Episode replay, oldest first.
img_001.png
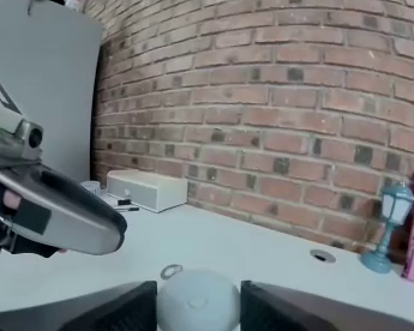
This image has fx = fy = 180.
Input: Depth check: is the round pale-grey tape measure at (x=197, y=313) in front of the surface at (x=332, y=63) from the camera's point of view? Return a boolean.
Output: true
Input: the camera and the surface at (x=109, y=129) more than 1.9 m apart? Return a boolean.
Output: false
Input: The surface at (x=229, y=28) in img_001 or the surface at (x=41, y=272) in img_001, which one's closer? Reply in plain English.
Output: The closer one is the surface at (x=41, y=272) in img_001.
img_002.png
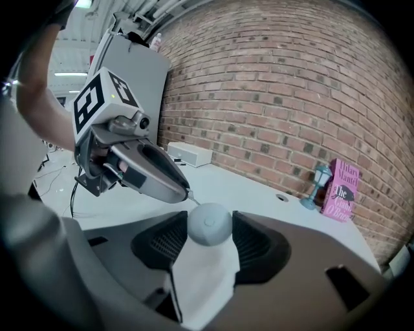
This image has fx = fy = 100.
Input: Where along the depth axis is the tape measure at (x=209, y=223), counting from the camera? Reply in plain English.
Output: The tape measure at (x=209, y=223) sits about 0.089 m away.
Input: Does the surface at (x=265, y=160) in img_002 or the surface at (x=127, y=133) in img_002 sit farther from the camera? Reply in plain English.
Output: The surface at (x=265, y=160) in img_002 is more distant.
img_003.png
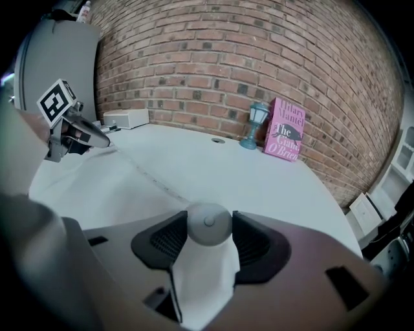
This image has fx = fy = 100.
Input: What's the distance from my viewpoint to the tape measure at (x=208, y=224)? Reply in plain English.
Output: About 0.089 m from the camera.
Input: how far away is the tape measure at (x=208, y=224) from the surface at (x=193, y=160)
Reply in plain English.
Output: 0.178 m
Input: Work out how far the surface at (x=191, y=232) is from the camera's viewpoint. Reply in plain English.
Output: The camera is 0.088 m from the surface at (x=191, y=232).
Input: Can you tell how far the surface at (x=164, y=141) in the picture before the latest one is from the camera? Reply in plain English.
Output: Roughly 0.822 m from the viewpoint.
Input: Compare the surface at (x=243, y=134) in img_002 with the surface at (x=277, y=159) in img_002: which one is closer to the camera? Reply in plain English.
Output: The surface at (x=277, y=159) in img_002 is nearer the lens.
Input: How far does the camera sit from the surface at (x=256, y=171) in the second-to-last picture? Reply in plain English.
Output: That's 0.462 m.
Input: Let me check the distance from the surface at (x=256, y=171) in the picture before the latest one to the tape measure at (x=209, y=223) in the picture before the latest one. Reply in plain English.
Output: roughly 0.442 m
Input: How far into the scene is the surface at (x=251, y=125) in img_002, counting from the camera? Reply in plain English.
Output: About 0.435 m from the camera.
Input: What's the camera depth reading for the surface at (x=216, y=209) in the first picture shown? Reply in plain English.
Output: The depth is 0.534 m.
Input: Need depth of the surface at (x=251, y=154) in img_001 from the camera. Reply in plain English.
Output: The surface at (x=251, y=154) in img_001 sits about 0.483 m away.
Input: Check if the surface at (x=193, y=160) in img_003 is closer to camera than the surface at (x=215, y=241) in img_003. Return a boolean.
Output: false
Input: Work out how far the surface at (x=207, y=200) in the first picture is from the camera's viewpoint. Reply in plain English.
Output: Somewhere near 0.550 m.
